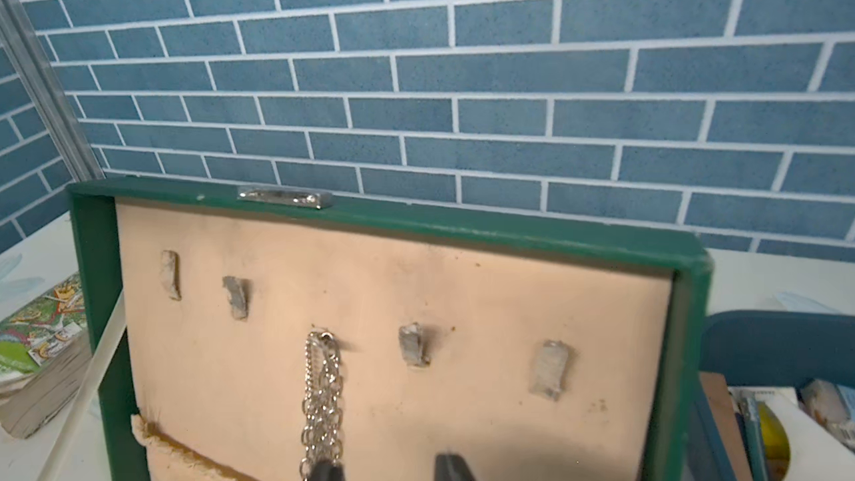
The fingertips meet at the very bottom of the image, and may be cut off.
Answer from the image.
Question: Does the hand's line of travel pass the box located at x=359, y=268 at a distance of 1.8 centimetres or less? (yes/no)
Answer: yes

Question: Forward distance along the gripper's pointing direction, fingertips to the box located at x=359, y=268? Round it. Don't use digits.
Answer: seven centimetres

